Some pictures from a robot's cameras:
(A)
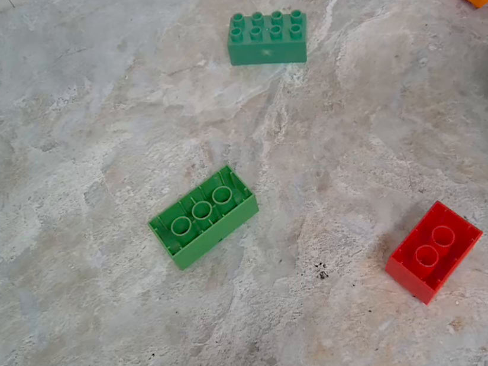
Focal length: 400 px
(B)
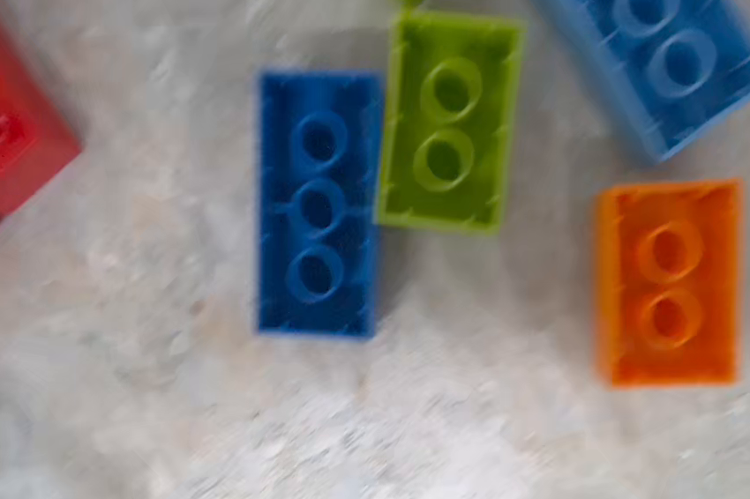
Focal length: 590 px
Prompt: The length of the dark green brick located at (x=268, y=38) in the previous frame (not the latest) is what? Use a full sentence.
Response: The real-world length of the dark green brick located at (x=268, y=38) in the previous frame (not the latest) comes to approximately 2.4in.

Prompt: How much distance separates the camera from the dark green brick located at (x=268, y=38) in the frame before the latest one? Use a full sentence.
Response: Measured from the camera, the dark green brick located at (x=268, y=38) in the frame before the latest one is 12.3in away.

